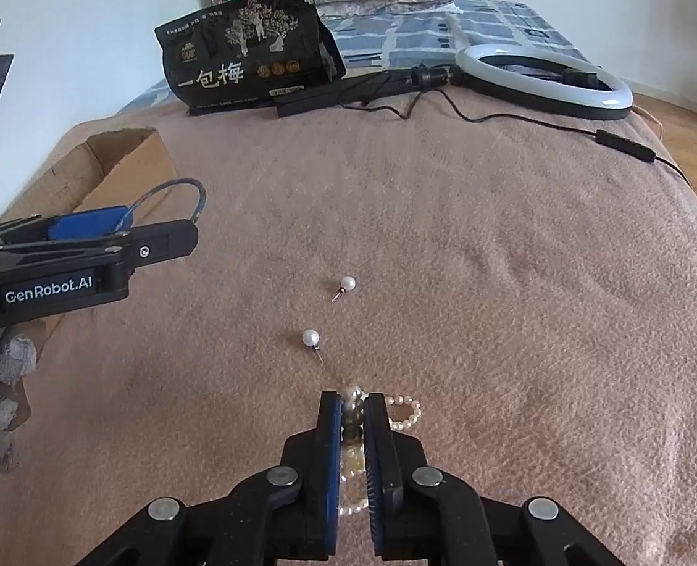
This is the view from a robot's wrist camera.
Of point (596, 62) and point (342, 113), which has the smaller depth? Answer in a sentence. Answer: Comparing point (596, 62) with point (342, 113), the nearer to the camera is point (342, 113).
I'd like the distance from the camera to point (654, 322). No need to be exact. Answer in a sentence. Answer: Point (654, 322) appears at a camera distance of 175mm.
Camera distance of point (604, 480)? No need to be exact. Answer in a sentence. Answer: By my estimate, point (604, 480) is 128mm from the camera.
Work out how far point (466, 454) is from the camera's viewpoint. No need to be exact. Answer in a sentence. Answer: The estimated depth of point (466, 454) from the camera is 153mm.
